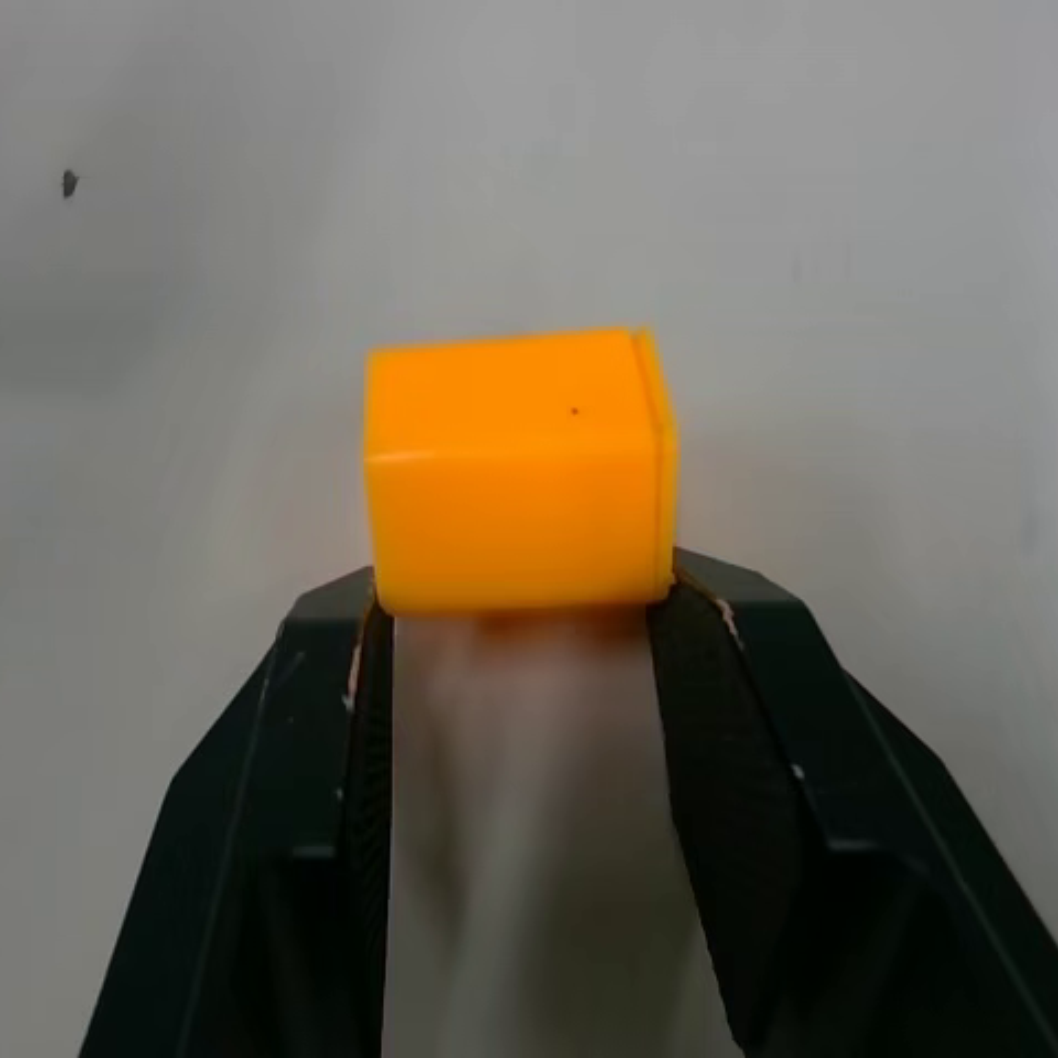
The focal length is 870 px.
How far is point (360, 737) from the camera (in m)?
0.07
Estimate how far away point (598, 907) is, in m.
0.09
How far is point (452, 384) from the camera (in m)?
0.09
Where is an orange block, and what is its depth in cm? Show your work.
Position in the image: (519, 452)
Edge pixels: (367, 478), (675, 464)
Apparent span = √((675 - 367)² + (478 - 464)²) = 308 px
True span ≈ 2.9 cm
Distance from the camera = focal length · true span / apparent span = 870 · 2.9 / 308 = 8.2 cm
